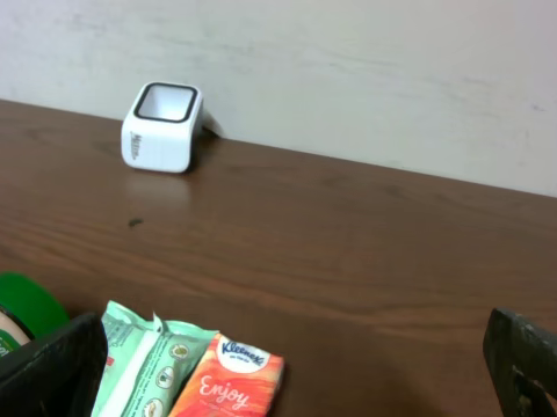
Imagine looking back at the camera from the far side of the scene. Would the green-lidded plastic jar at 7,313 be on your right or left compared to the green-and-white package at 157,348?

right

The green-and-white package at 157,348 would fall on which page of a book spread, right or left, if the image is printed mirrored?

right

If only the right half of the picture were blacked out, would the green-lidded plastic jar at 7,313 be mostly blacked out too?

no

